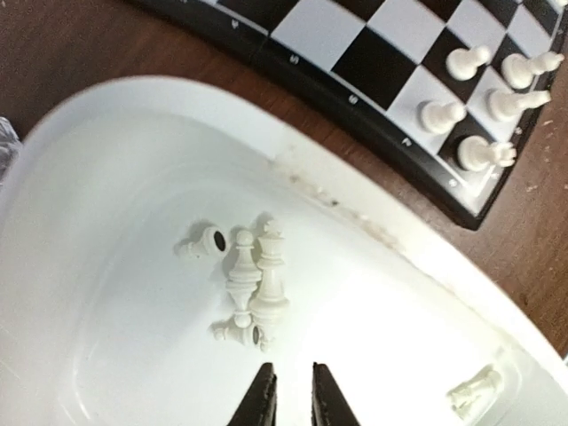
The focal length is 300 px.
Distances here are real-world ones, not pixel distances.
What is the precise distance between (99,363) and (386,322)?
0.187 metres

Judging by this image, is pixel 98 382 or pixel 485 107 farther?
pixel 98 382

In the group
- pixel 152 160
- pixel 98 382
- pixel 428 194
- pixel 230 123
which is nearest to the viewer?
pixel 230 123

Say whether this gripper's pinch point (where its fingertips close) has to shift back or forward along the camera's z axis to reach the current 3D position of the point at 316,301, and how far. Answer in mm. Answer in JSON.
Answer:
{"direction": "forward", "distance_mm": 60}

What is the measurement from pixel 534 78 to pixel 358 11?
0.371 feet

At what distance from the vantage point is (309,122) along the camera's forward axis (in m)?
0.139

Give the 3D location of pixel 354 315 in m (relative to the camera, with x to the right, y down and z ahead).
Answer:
(0.034, 0.051, 0.155)

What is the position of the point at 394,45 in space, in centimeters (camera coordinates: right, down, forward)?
(4.8, -8.3, 11.9)

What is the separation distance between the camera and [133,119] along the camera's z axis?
0.073 metres

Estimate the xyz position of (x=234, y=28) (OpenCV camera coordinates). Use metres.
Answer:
(-0.026, -0.088, 0.115)

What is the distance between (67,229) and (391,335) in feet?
0.570

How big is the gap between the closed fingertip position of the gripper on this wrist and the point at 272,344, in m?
0.066

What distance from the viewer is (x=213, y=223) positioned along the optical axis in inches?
5.57

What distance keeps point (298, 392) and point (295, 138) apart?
161 millimetres

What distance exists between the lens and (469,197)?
134 millimetres

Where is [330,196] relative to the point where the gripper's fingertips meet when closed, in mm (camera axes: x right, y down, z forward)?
(7, -58, -27)

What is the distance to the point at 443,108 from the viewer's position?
0.379ft

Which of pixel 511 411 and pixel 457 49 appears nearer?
pixel 457 49

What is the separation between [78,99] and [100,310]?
0.453 feet

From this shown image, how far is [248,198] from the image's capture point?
0.139 metres

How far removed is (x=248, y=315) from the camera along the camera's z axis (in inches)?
5.63

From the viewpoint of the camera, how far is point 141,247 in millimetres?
143

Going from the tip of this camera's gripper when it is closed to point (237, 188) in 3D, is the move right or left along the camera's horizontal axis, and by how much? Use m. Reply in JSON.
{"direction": "left", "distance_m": 0.027}

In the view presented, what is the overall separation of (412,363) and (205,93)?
0.184m

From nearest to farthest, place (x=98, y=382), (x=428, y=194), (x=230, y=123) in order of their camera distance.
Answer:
(x=230, y=123) < (x=428, y=194) < (x=98, y=382)

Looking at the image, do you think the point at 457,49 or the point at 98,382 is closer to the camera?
the point at 457,49

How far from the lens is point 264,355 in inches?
6.24
